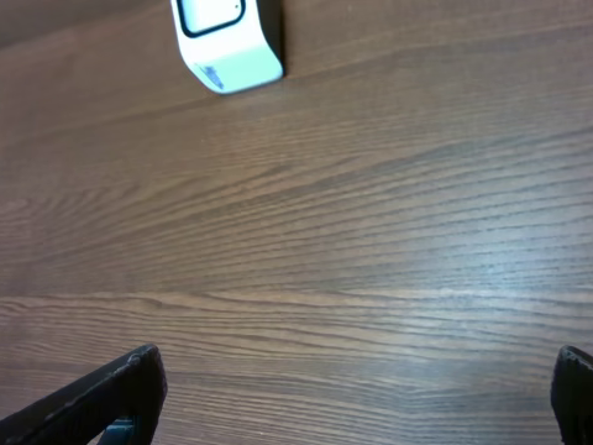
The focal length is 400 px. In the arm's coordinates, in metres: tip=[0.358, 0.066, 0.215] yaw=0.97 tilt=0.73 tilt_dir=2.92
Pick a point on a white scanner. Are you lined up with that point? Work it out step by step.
White scanner: at (229, 30)
Going straight down, the gripper lands at: (449, 333)
Gap right in the image ≈ -0.178 m
Gap up in the image ≈ 0.263 m
Image right, in the arm's axes = (cos(yaw), sin(yaw)) = (cos(0.97), sin(0.97)) = (0.565, 0.825)
Image up, in the arm's axes = (-sin(yaw), cos(yaw)) = (-0.825, 0.565)
Move = gap right · image right + gap up · image up = -0.178 · (0.565, 0.825) + 0.263 · (-0.825, 0.565) = (-0.318, 0.002) m
New position = tip + move = (0.358, 0.066) + (-0.318, 0.002) = (0.040, 0.068) m
Distance to move = √((-0.318)² + 0.002²) = 0.318 m
Lined up (within 0.02 m)? 0.318 ≥ 0.02, so no
